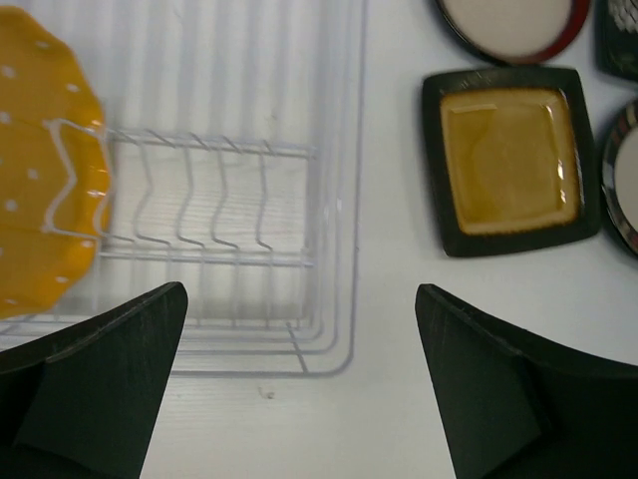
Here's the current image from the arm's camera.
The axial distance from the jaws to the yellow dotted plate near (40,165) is 0.143 metres.
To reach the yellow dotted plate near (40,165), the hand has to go left.
